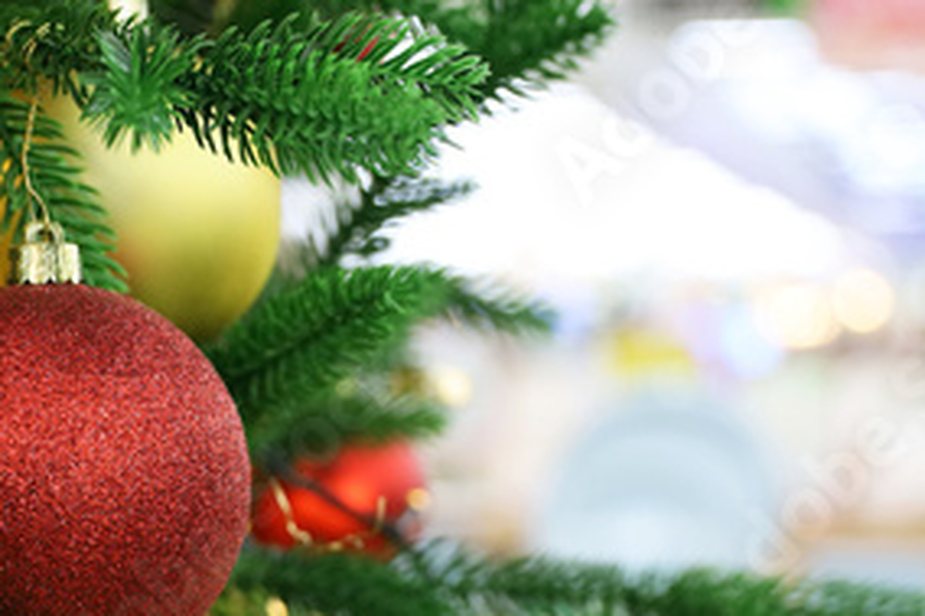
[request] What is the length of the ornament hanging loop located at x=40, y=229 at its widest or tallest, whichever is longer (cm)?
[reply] 3.8 centimetres.
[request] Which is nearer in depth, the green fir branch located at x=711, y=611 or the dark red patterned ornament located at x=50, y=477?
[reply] Looks like the dark red patterned ornament.
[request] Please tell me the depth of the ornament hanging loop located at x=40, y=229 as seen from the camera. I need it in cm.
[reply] Around 49.4 centimetres.
